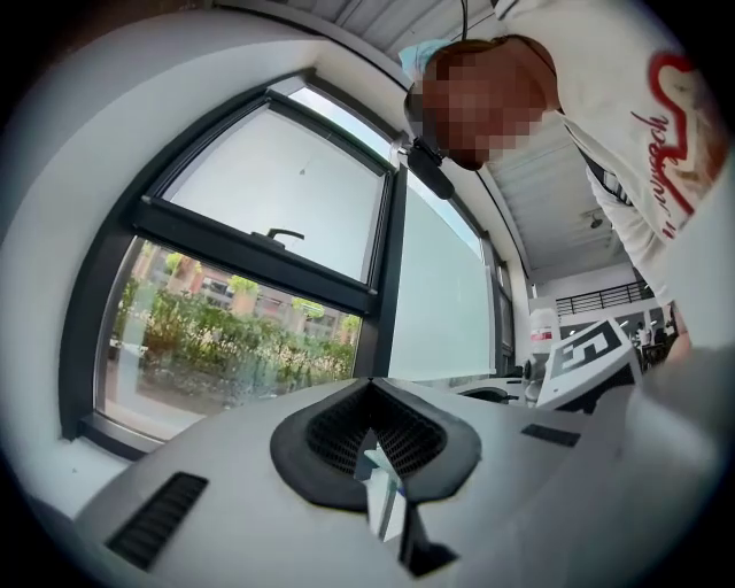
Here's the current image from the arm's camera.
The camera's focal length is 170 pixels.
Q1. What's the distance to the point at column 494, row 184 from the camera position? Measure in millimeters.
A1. About 1538 mm from the camera.

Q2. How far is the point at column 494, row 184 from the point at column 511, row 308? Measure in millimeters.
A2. My estimate is 1960 mm.

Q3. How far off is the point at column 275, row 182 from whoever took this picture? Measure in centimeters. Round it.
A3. Depth: 53 cm.

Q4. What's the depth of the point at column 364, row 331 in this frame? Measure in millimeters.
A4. 661 mm, roughly.

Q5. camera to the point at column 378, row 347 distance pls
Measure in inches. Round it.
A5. Roughly 23 in.

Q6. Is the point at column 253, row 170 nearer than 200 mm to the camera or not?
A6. No.

